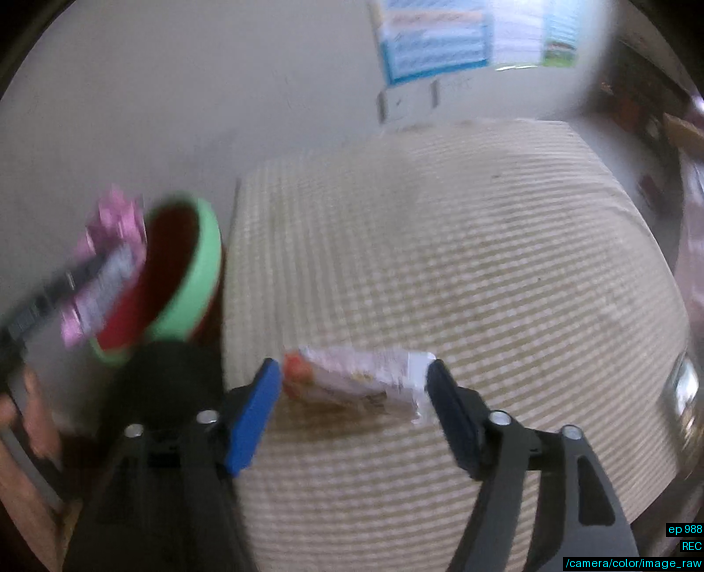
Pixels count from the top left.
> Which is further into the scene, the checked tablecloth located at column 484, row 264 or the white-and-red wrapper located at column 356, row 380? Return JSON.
{"estimate": "checked tablecloth"}
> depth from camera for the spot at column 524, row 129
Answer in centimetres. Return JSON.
{"estimate_cm": 26.9}
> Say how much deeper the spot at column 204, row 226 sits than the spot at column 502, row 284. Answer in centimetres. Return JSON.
{"estimate_cm": 6.3}
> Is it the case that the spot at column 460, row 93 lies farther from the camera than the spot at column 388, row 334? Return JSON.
{"estimate": true}
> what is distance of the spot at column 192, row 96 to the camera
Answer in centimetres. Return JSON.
{"estimate_cm": 30.2}
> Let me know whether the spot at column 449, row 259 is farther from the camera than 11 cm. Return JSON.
{"estimate": true}
